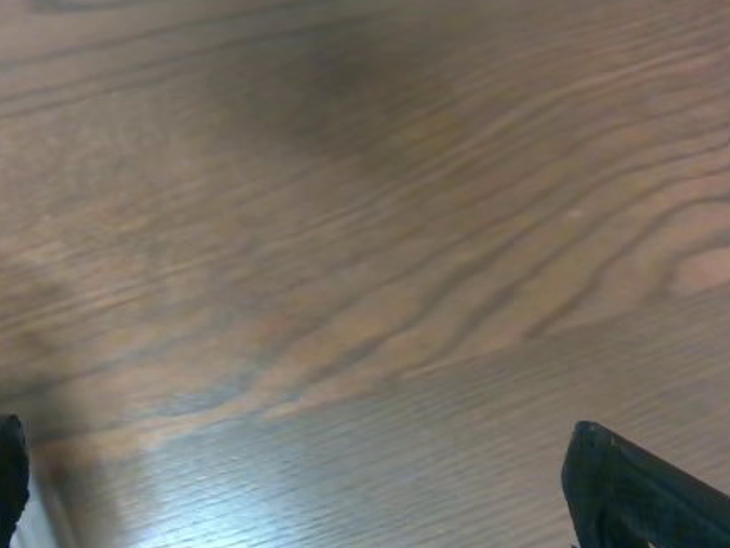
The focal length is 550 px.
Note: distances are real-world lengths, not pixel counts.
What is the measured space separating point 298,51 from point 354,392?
187mm

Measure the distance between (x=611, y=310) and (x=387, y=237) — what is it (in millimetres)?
121

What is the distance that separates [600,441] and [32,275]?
280mm

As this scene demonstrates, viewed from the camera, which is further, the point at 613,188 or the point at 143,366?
the point at 613,188

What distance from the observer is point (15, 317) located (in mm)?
267

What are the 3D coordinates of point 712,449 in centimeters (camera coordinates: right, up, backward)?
(17.2, -8.8, -29.5)

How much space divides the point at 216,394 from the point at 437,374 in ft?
0.373

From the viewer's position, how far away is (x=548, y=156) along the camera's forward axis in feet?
0.990

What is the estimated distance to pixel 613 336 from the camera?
0.296 metres

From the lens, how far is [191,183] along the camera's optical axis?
28.3cm

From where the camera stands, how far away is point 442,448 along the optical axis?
282mm

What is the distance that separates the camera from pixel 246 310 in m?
0.279

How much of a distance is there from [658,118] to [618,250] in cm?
7.6

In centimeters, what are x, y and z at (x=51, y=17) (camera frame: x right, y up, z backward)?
(-17.6, 14.5, -28.1)

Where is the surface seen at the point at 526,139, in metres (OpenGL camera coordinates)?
(0.085, 0.072, -0.302)

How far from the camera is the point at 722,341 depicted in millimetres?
301

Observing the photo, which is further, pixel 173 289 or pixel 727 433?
pixel 727 433

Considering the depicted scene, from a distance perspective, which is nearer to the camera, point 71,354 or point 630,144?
point 71,354

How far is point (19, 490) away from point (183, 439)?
0.191 m

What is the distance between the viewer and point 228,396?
274mm

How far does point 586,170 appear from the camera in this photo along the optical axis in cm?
30.3
